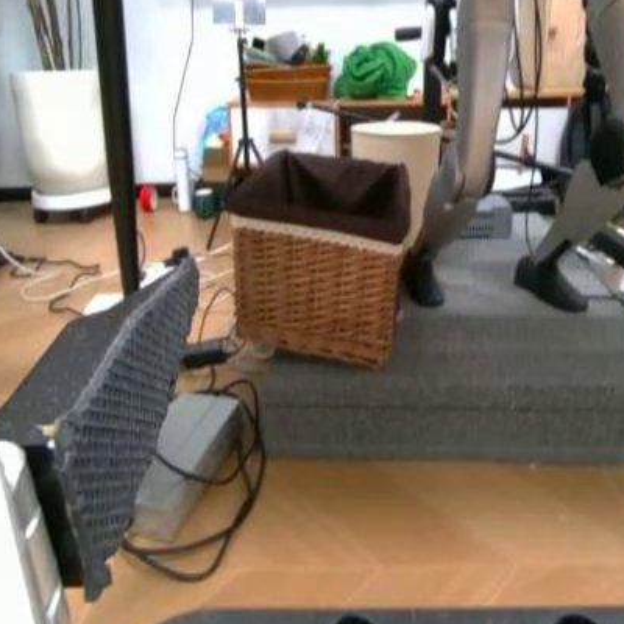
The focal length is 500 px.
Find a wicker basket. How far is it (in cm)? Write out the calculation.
Position in the image: (315, 290)
Endpoints: (235, 280), (396, 306)
Size in pixels = sqrt((396 - 235)**2 + (306 - 280)**2) = 163 px
True size ~ 29.2 cm
Depth = focal length * true size / size in pixels = 500 * 29.2 / 163 = 89.6 cm
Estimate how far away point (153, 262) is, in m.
1.776
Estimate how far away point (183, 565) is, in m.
0.718
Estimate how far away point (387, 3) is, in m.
2.397
